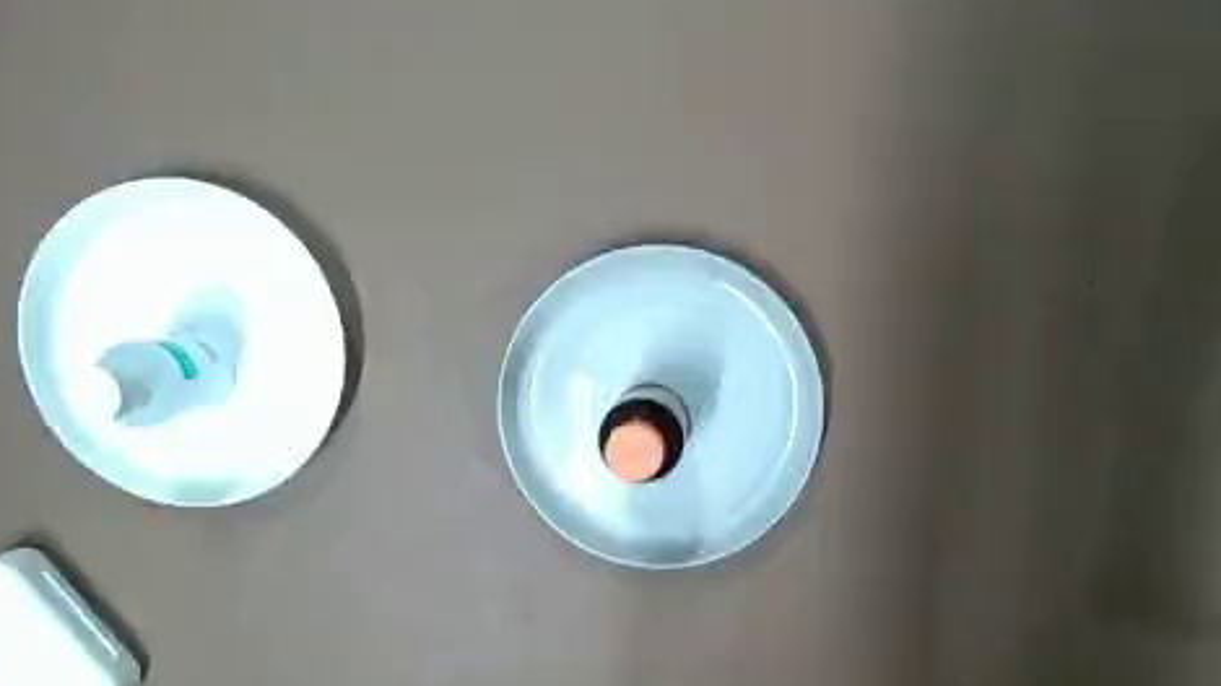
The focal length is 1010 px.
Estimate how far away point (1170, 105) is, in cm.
55.8
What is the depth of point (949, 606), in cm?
61.3
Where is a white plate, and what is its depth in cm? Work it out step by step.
Position in the image: (149, 253)
Edge pixels: (181, 177), (181, 505)
Span in pixels = 505 - 177 = 328 px
Actual span: about 18.5 cm
Distance = focal length * actual span / span in pixels = 1010 * 18.5 / 328 = 57.0 cm
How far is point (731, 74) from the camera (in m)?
0.55
